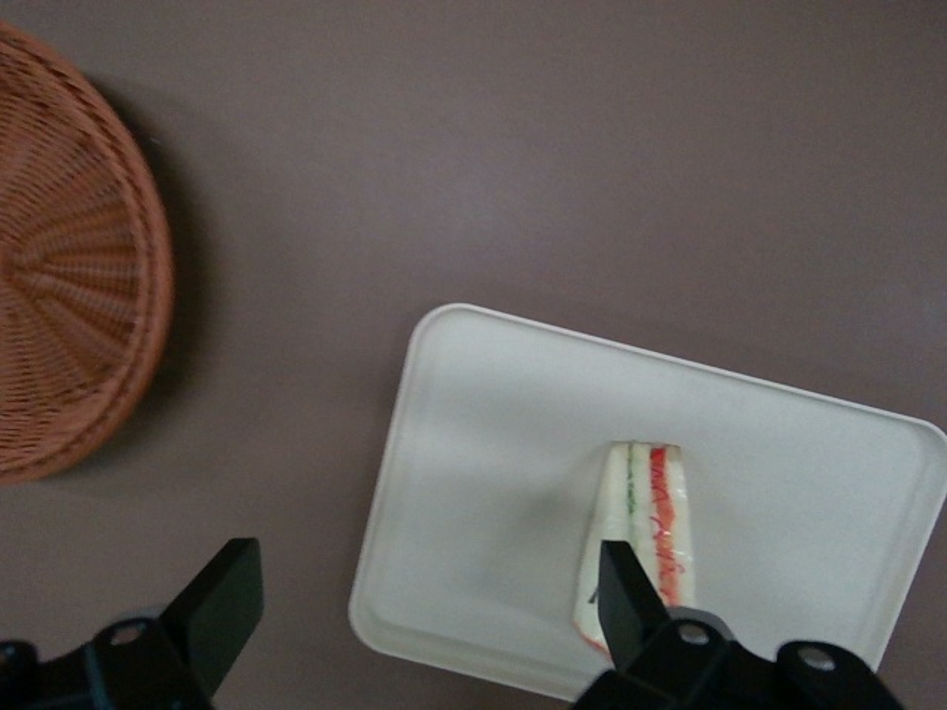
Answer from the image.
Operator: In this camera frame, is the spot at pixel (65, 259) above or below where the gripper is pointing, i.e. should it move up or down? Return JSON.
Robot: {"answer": "up"}
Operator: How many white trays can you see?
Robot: One
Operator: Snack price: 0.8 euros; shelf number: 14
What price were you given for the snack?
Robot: The snack's price is 0.8 euros.
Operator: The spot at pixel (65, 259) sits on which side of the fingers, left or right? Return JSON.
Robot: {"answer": "left"}
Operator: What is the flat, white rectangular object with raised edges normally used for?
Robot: Holding or carrying food and other items
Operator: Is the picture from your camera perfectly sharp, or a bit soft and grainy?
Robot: A bit soft and grainy
